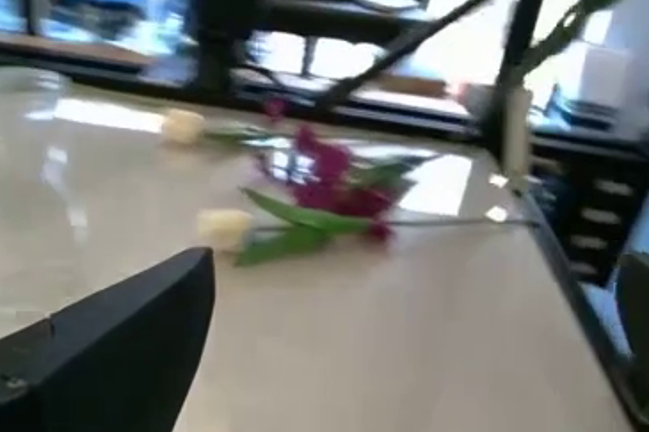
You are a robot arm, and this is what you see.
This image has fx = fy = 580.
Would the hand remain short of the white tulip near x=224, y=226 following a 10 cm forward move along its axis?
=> Yes
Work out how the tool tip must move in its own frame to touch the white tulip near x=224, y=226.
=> Shift 11.4 cm to the left, 12.3 cm down and 29.6 cm forward.
